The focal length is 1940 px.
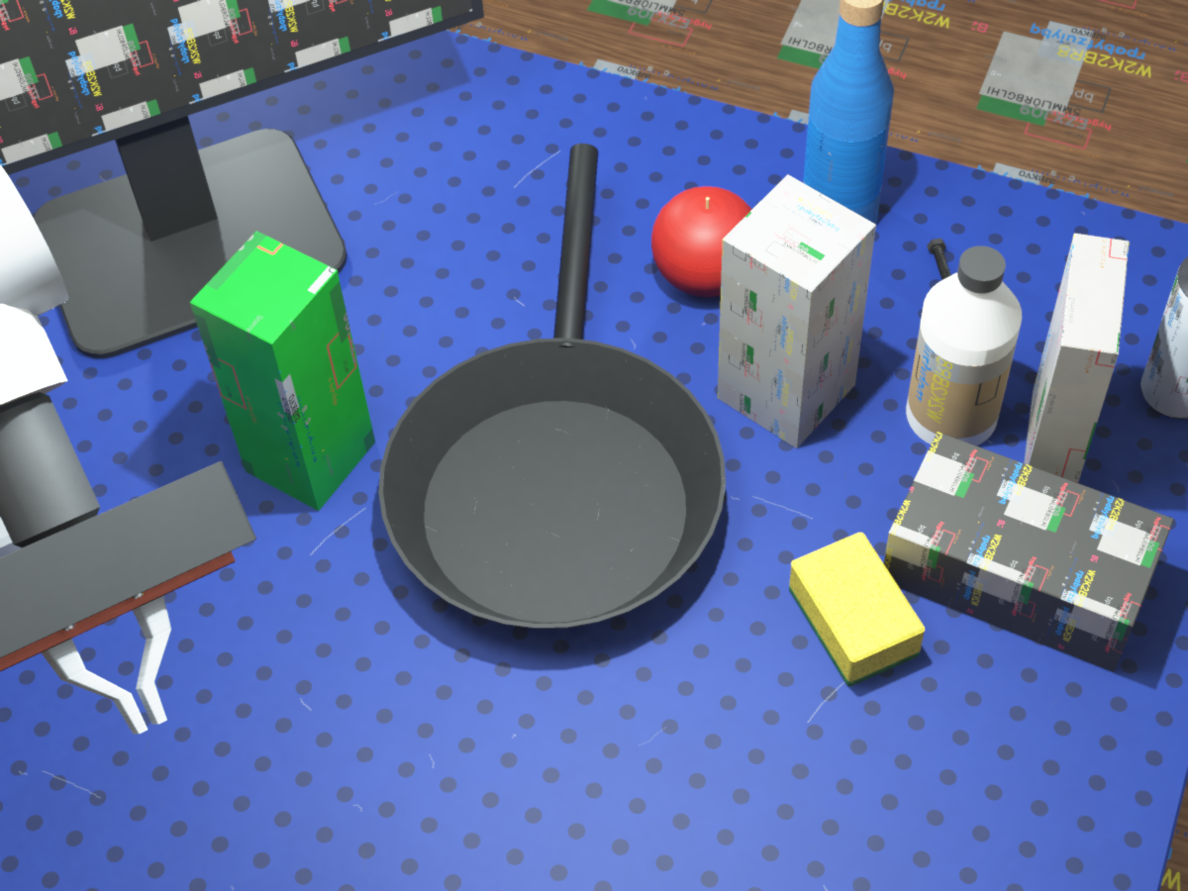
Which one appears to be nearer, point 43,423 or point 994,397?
point 43,423

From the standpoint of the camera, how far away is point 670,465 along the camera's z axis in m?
1.390

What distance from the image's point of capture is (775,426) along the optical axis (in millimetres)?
1397

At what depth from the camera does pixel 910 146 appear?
7.932ft

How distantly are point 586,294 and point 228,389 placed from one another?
0.280m

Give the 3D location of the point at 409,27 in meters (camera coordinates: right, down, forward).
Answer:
(-0.138, -0.312, 1.444)

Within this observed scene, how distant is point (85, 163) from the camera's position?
1581mm

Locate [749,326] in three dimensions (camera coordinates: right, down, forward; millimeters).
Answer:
(107, -82, 1328)

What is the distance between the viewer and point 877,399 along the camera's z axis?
55.96 inches

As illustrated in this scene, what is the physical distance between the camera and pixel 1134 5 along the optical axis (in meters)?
2.545

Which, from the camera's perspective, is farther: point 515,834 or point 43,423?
point 515,834

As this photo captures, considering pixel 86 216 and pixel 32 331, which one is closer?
pixel 32 331

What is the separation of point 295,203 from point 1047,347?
0.597 meters

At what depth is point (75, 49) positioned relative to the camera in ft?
4.373

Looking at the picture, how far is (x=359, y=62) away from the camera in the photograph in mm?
1636

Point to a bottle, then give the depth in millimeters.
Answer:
[964,350], 1299 millimeters

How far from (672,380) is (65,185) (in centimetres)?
54.4

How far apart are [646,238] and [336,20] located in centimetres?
29.2
